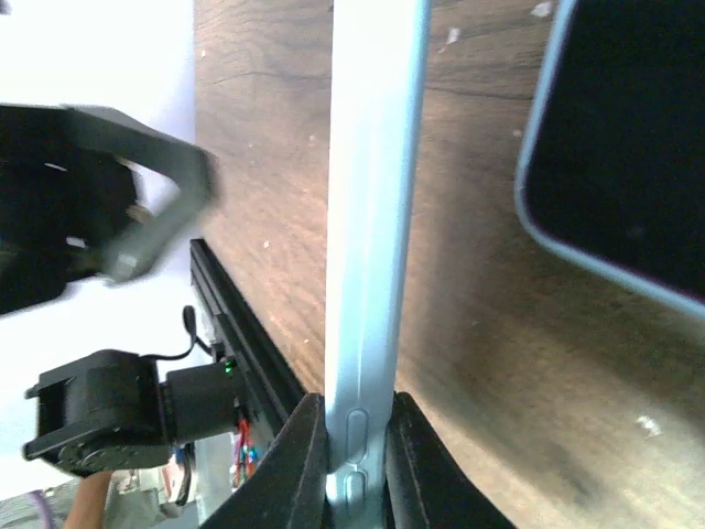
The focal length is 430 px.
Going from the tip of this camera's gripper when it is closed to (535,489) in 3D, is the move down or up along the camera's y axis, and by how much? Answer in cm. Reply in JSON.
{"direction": "down", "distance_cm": 3.0}

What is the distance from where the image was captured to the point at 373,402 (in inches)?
2.78

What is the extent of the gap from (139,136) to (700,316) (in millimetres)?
145

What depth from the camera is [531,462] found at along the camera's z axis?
0.122 metres

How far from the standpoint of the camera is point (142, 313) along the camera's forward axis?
25.21 inches

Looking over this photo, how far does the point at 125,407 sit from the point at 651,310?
1.113 ft

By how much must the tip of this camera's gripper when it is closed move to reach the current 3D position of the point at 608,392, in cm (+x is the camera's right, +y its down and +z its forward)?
(6.0, -0.4, 0.6)

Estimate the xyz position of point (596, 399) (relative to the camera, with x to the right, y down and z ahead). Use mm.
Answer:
(60, 33, 104)

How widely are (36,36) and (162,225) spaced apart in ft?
1.654

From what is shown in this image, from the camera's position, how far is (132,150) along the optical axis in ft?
0.419

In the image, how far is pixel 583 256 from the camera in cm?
10.2

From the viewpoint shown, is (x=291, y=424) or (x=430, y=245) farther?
(x=430, y=245)

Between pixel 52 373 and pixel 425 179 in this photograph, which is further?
pixel 52 373

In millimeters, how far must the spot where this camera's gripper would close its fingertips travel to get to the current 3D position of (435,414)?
74

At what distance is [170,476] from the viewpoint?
76.1cm

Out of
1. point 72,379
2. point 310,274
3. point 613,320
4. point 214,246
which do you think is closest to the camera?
point 613,320

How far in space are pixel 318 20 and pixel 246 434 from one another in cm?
31.6

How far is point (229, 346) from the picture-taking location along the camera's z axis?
410 mm

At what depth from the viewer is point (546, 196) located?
10.9cm

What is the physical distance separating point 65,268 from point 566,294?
0.162 m

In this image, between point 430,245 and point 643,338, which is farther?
point 430,245

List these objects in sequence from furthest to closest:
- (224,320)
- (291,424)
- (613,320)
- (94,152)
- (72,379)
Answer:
(224,320) → (72,379) → (94,152) → (613,320) → (291,424)

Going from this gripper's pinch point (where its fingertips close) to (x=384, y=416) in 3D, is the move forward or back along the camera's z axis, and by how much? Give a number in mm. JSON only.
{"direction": "back", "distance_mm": 22}

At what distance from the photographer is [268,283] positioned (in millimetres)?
320

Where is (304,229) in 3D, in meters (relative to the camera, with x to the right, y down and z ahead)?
(-0.027, -0.020, 0.252)

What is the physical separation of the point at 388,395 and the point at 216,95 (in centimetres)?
41.7

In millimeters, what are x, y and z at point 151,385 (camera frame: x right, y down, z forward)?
(-164, 100, 353)
